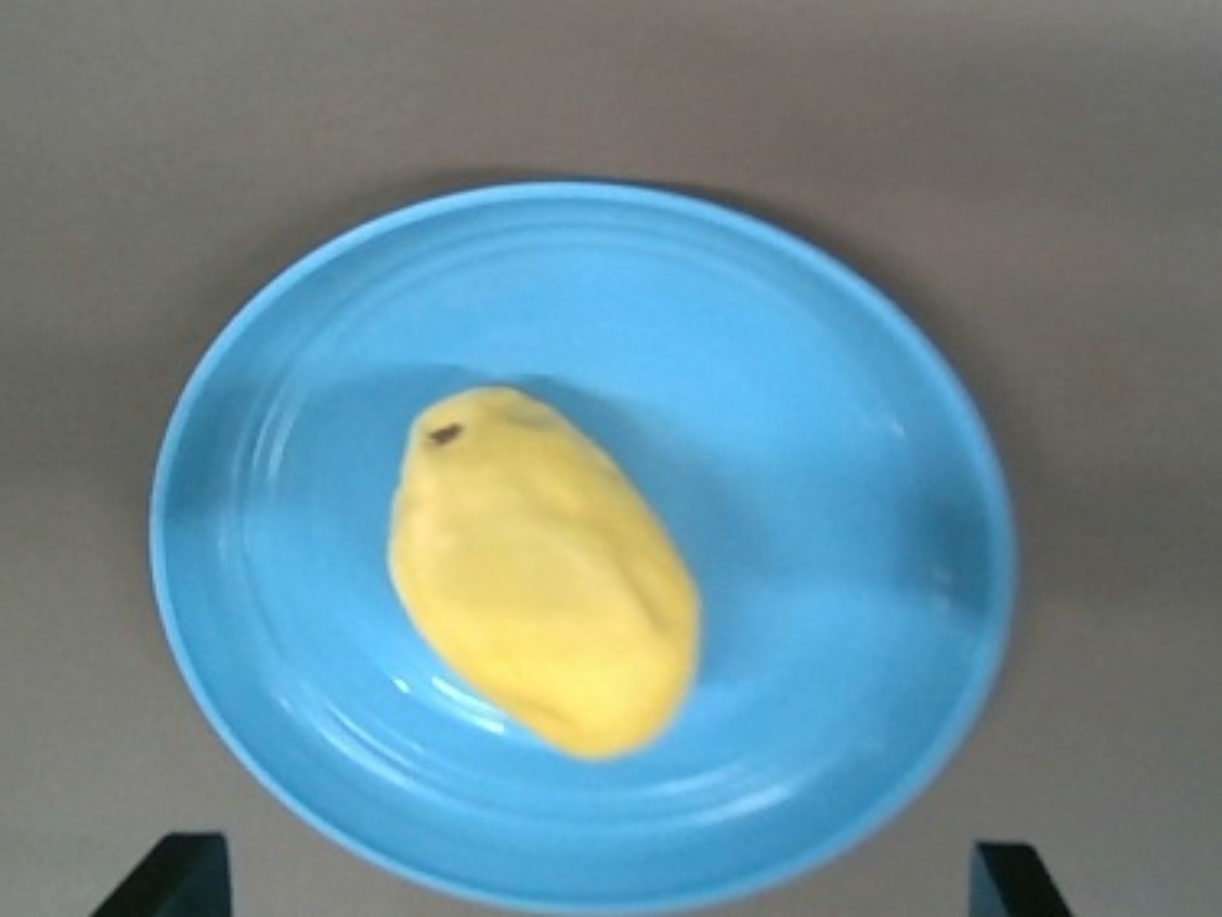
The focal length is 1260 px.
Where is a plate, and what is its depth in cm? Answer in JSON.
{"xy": [849, 473], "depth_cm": 28.7}
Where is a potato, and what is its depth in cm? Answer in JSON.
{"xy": [541, 570], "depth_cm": 25.0}
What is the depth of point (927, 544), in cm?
29.0
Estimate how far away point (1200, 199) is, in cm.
26.9
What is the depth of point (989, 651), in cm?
29.1
